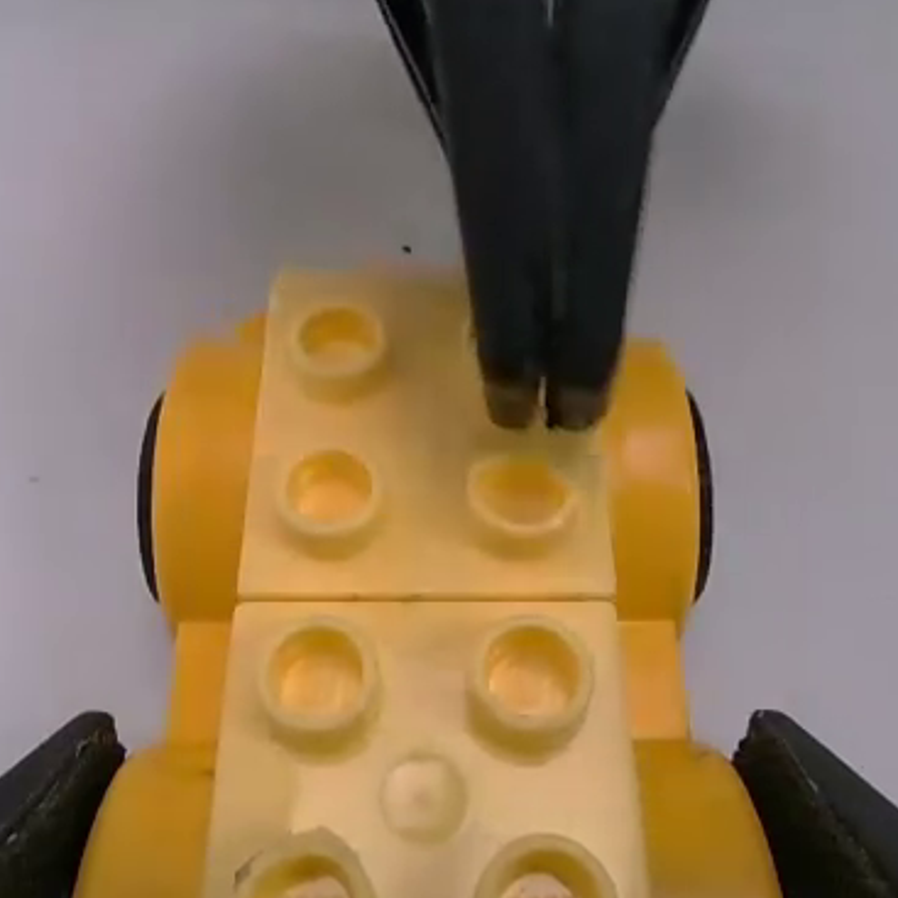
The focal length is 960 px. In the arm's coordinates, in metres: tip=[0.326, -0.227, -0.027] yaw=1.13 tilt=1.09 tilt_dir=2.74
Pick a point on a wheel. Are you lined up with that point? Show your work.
Wheel: at (703, 493)
Going straight down, the gripper lands at: (417, 772)
Gap right in the picture ~ 0.031 m
Gap up in the picture ~ 0.024 m
Picture right, in the arm's axes = (cos(yaw), sin(yaw)) = (cos(1.13), sin(1.13)) = (0.427, 0.904)
Picture up, in the arm's axes = (-sin(yaw), cos(yaw)) = (-0.904, 0.427)
Move = gap right * picture right + gap up * picture up = 0.031 * (0.427, 0.904) + 0.024 * (-0.904, 0.427) = (-0.008, 0.038) m
Target = tip + move = (0.326, -0.227) + (-0.008, 0.038) = (0.318, -0.189) m
Distance to move = sqrt((-0.008)**2 + 0.038**2) = 0.039 m
Lined up (within 0.02 m)? 0.039 >= 0.02, so no
